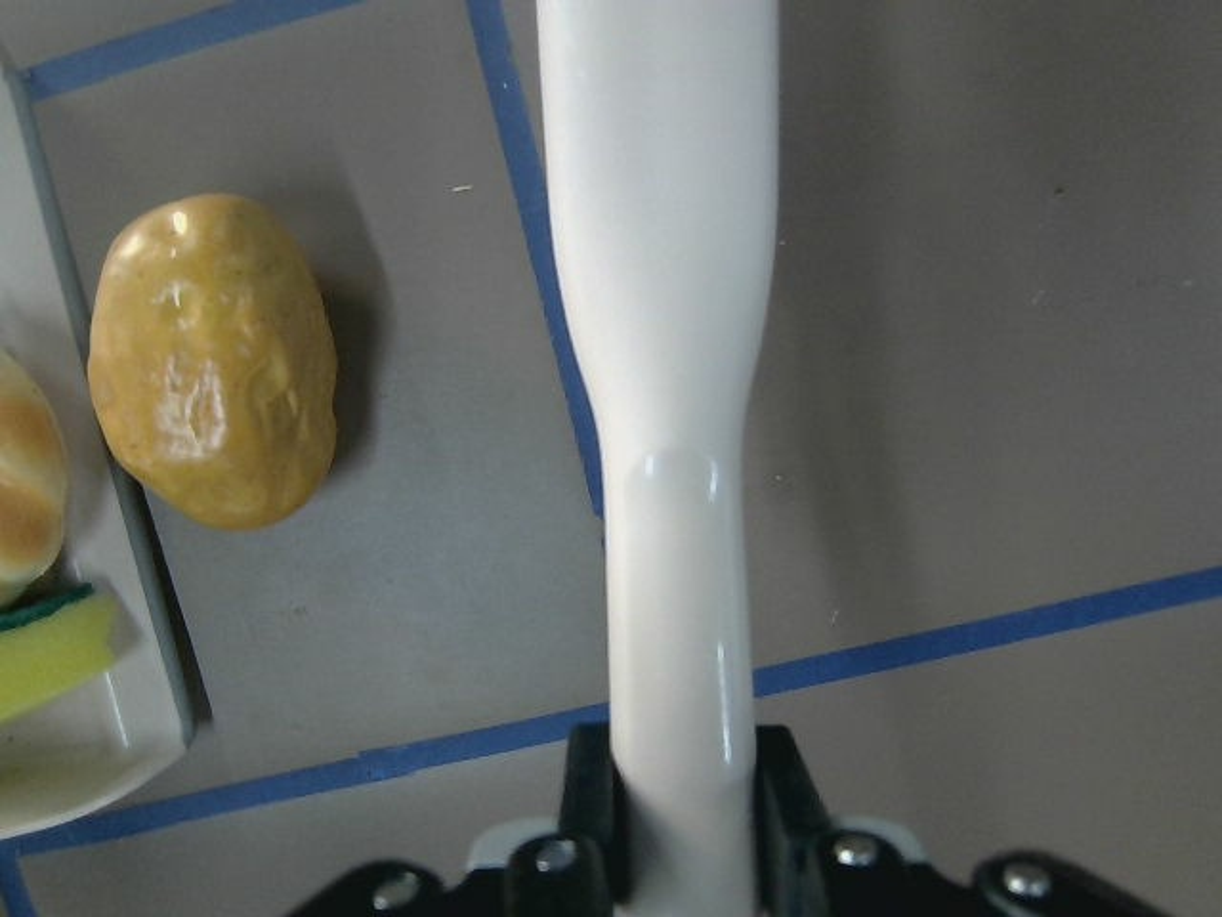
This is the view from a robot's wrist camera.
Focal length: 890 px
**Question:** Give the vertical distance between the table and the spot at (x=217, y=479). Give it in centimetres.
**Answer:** 4.7

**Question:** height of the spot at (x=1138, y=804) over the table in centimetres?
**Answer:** 0.0

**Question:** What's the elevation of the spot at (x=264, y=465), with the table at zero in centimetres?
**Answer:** 4.3

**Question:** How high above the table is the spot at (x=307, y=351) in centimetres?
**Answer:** 3.4

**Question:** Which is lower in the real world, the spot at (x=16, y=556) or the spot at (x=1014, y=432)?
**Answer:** spot at (x=1014, y=432)

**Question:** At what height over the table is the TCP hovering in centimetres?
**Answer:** 12.8

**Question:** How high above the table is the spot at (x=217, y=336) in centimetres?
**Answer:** 5.2

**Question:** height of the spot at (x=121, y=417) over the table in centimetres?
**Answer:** 5.0

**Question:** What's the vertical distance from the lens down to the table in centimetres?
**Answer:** 27.7

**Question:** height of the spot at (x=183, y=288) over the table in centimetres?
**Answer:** 5.2

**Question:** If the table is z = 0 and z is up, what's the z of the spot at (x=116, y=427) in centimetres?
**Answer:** 4.9

